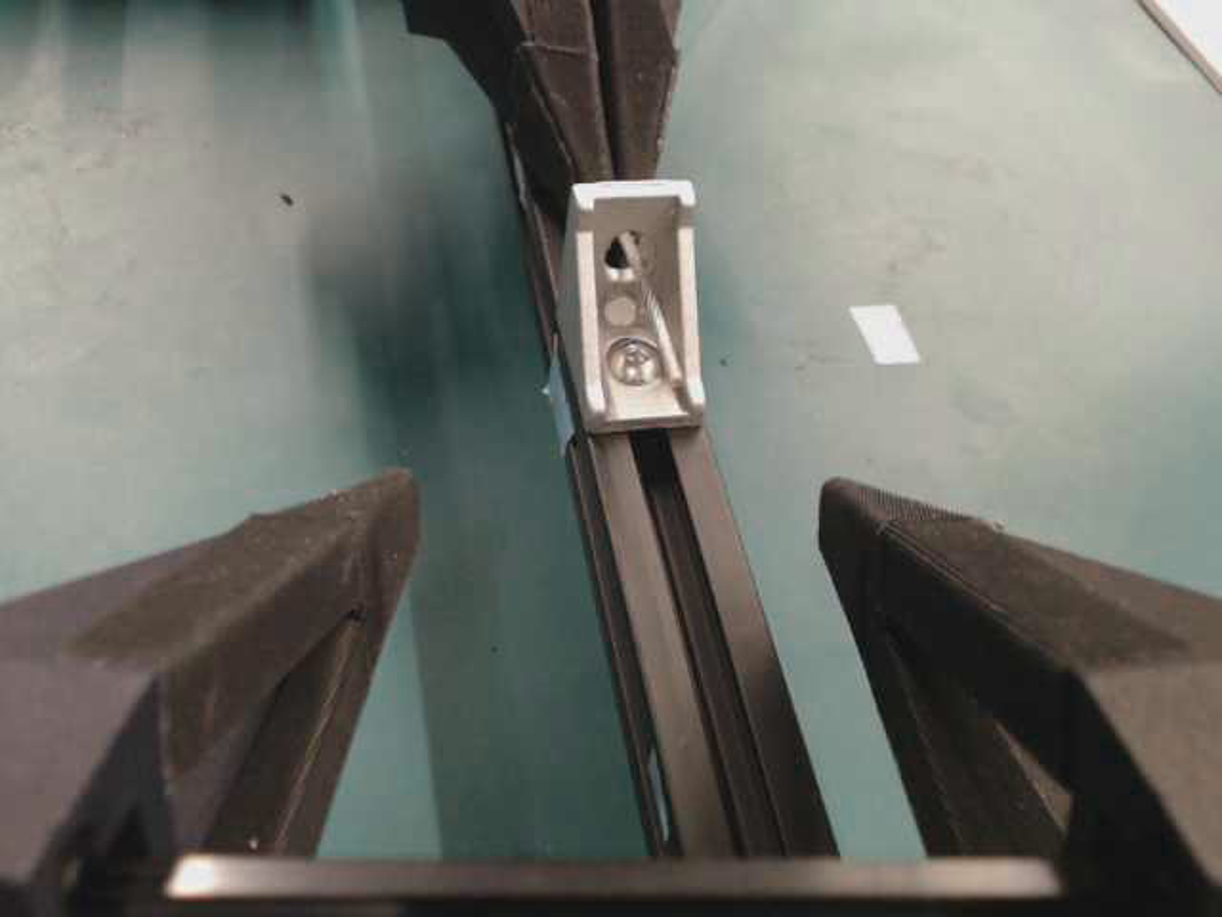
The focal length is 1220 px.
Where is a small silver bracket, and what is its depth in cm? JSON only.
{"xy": [631, 333], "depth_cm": 19.6}
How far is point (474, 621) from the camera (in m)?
0.208
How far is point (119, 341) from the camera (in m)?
0.241
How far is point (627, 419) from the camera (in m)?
0.186
